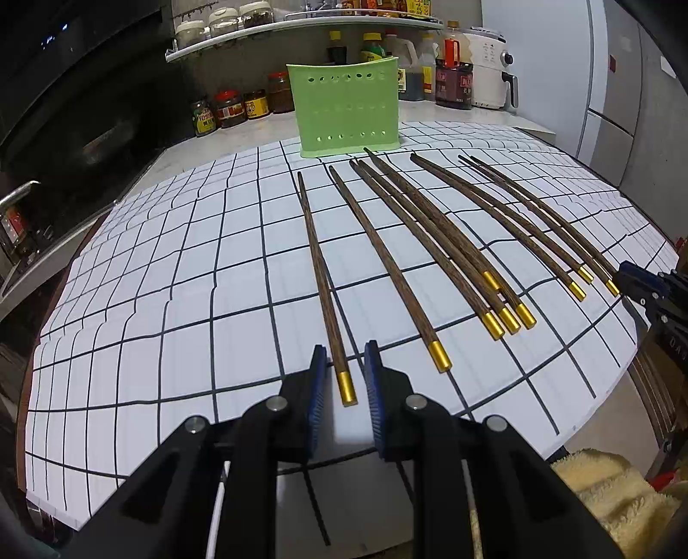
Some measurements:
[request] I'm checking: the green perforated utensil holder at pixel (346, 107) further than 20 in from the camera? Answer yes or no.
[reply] No.
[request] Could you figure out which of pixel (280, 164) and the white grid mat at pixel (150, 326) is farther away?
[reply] pixel (280, 164)
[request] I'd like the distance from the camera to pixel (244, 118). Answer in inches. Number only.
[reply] 24.7
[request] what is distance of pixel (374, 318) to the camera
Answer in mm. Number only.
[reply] 147
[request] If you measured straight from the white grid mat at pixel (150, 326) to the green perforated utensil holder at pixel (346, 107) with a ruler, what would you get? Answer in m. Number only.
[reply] 0.317
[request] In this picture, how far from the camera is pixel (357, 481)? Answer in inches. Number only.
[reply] 3.6
